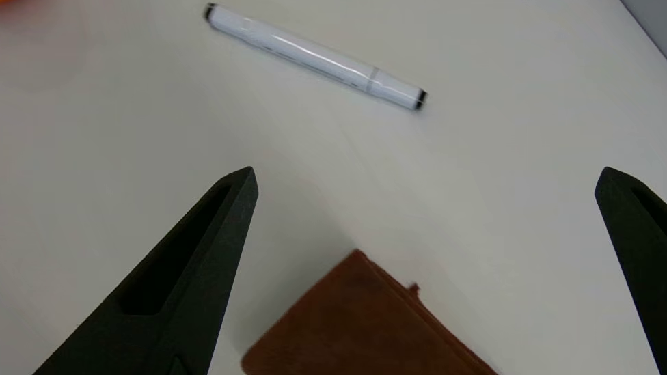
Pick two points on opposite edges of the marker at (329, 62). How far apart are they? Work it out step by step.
True span: about 16.4 cm
Edge pixels: (205, 11), (424, 102)
Apparent span = sqrt((424 - 205)^2 + (102 - 11)^2) = 237 px
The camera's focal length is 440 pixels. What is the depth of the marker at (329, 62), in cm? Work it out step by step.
Distance = focal length * true span / apparent span = 440 * 16.4 / 237 = 30.4 cm
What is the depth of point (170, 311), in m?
0.08
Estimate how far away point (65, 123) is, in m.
0.29
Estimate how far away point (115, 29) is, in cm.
30.2
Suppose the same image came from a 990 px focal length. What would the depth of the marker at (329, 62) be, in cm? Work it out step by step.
Distance = focal length * true span / apparent span = 990 * 16.4 / 237 = 68.5 cm
